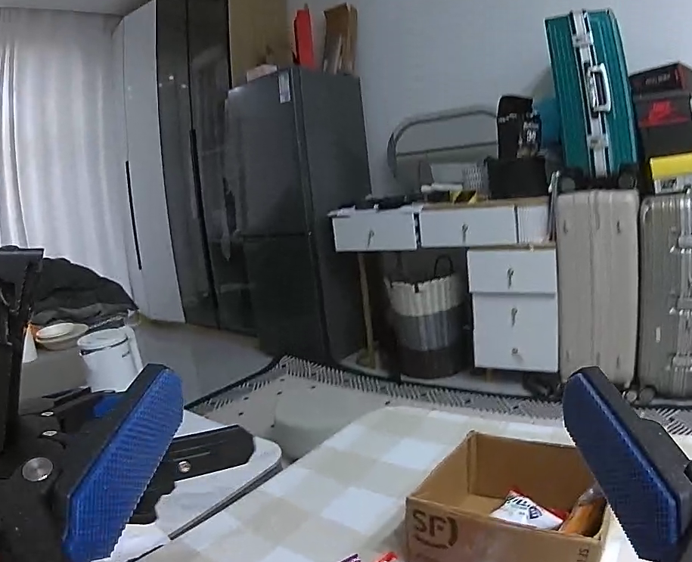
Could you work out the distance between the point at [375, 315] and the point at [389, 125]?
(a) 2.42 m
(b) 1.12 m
(b)
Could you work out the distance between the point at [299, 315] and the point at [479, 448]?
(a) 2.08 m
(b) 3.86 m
(a)
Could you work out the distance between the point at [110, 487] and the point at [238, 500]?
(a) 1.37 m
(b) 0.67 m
(b)
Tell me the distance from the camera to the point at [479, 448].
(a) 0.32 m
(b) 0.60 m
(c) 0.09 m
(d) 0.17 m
(b)
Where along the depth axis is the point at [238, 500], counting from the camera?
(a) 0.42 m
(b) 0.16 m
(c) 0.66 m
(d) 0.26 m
(c)
